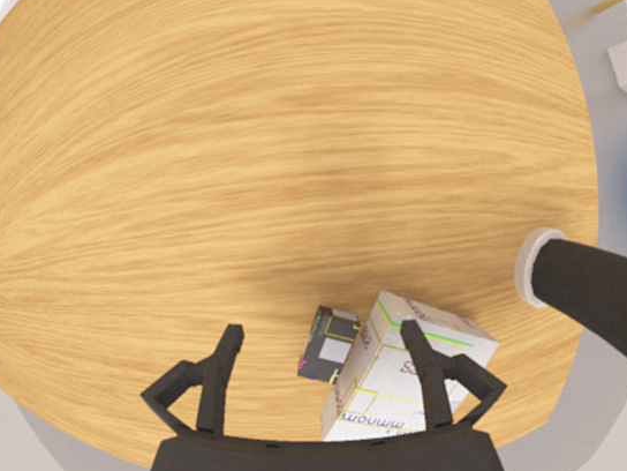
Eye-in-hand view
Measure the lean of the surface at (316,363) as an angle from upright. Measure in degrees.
90
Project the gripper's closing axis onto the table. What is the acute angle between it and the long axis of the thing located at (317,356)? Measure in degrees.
71
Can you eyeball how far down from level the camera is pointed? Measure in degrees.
83
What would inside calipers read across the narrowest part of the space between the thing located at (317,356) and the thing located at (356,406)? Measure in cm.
0.8
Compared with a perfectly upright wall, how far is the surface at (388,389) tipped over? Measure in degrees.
90
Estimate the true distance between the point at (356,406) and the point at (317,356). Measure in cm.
5.8
